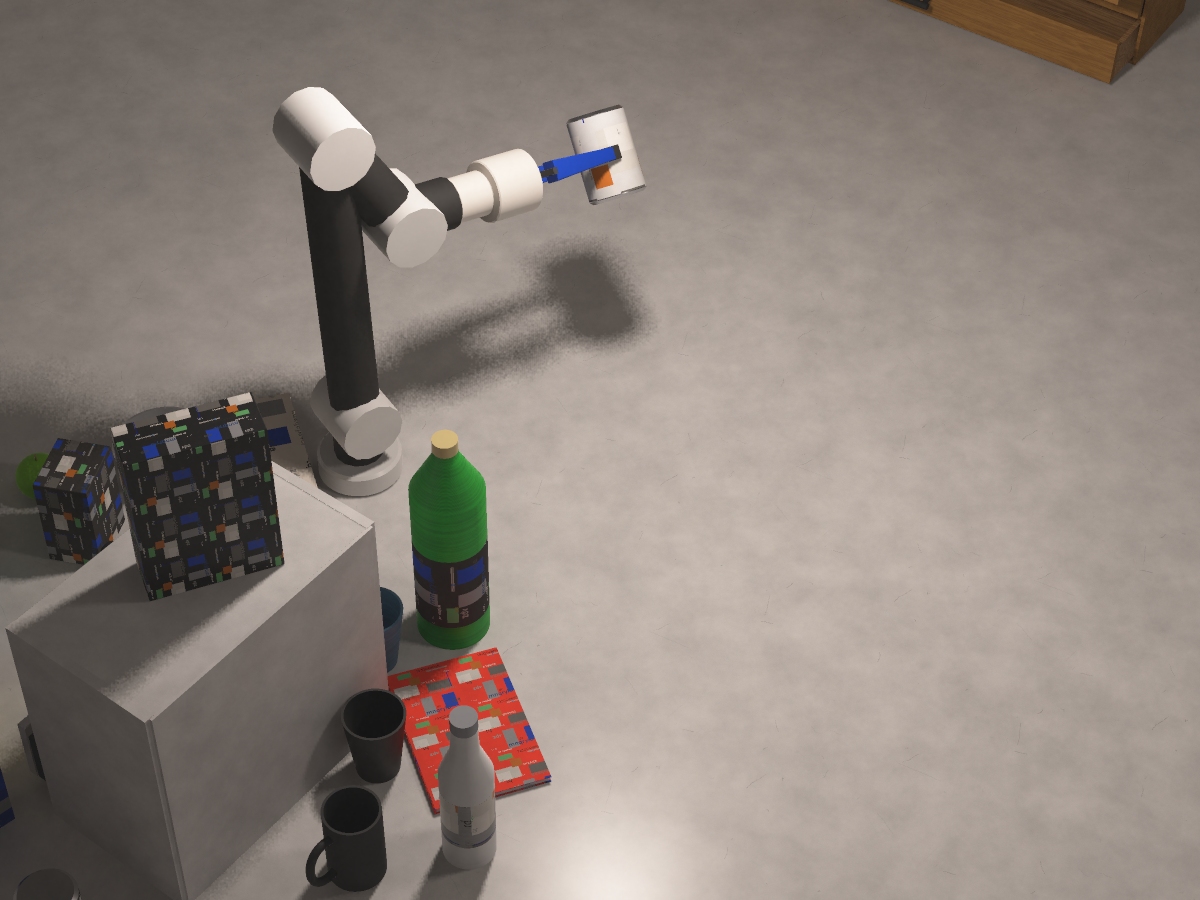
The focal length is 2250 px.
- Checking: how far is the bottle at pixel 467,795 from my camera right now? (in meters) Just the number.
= 2.38
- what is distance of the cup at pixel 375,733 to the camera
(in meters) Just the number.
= 2.57
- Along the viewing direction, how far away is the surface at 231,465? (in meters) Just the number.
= 2.23
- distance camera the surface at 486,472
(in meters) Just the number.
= 2.90
